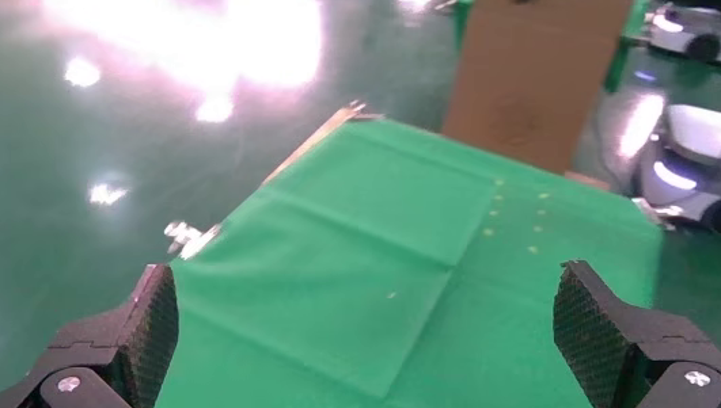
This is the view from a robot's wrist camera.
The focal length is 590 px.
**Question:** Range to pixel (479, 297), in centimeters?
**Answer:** Close to 79.5 cm.

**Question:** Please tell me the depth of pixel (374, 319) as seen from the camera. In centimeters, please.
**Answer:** It's 72.0 cm away.

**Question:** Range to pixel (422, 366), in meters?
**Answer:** Roughly 0.679 m from the viewpoint.

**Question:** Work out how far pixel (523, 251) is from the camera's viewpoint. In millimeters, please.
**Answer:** I'd say 897 mm.

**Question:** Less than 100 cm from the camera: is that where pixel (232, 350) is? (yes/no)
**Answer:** yes

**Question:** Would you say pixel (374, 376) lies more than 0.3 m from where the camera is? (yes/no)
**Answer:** yes

